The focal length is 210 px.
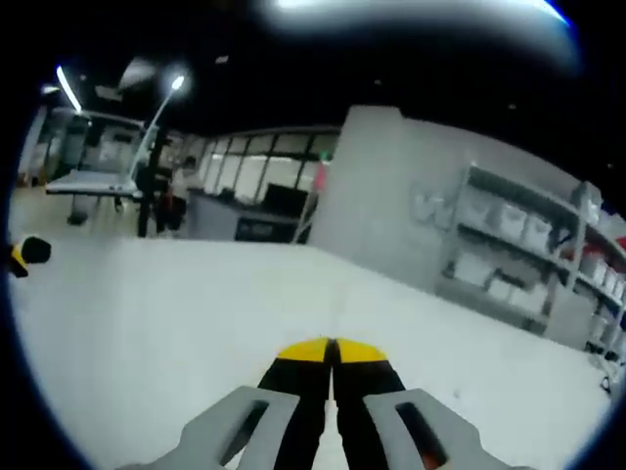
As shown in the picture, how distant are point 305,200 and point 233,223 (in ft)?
3.72

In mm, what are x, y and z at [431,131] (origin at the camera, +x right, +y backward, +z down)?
(1405, -2233, -1486)

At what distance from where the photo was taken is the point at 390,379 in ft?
0.22

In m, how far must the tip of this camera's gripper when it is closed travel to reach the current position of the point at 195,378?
0.17

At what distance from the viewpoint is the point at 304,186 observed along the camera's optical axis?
11.890ft

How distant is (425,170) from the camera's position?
7.584 feet

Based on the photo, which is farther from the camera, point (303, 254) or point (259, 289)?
point (303, 254)

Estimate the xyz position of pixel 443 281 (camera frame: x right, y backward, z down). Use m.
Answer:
(1.193, -1.858, 0.397)

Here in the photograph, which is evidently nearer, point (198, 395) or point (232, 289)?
point (198, 395)

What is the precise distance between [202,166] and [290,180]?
10.407ft

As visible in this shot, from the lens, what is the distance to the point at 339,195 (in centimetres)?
277.0

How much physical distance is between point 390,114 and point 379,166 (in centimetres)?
84.5

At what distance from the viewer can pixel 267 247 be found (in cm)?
79.4

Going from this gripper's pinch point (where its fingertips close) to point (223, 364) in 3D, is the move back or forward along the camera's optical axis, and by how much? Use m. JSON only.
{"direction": "forward", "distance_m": 0.056}

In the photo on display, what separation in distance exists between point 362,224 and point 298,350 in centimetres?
264.5

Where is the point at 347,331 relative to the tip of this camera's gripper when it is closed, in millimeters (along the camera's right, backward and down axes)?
(27, -226, 107)

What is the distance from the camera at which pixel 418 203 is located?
237.5 cm

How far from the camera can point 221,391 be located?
146 millimetres

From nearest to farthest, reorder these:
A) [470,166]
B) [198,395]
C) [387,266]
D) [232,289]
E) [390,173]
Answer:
[198,395] < [232,289] < [387,266] < [470,166] < [390,173]

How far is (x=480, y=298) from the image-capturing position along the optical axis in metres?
1.59

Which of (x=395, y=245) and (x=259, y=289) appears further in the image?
(x=395, y=245)

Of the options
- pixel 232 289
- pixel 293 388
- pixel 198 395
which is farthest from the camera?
pixel 232 289

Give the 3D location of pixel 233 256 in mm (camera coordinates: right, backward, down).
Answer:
(-271, -557, 39)

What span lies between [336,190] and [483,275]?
213.5 cm

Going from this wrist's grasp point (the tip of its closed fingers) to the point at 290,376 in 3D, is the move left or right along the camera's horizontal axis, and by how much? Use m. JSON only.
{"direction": "left", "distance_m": 0.025}

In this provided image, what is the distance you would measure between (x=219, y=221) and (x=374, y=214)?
1.87 metres

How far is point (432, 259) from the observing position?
1070mm
